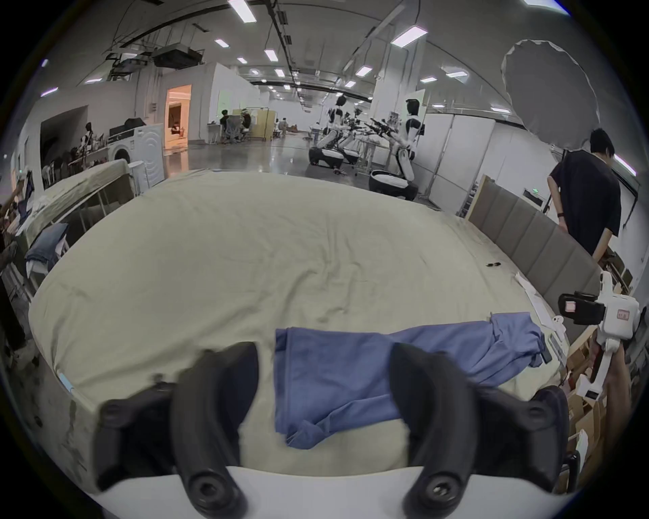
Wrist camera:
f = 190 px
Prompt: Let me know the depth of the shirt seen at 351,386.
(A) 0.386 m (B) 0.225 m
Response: (B) 0.225 m

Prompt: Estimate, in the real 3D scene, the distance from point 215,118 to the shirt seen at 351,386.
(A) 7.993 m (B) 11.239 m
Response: (A) 7.993 m

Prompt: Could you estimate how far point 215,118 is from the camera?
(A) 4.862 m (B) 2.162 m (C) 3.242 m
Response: (A) 4.862 m

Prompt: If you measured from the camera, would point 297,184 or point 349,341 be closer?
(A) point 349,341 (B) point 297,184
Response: (A) point 349,341

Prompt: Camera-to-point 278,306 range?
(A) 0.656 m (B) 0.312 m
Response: (B) 0.312 m

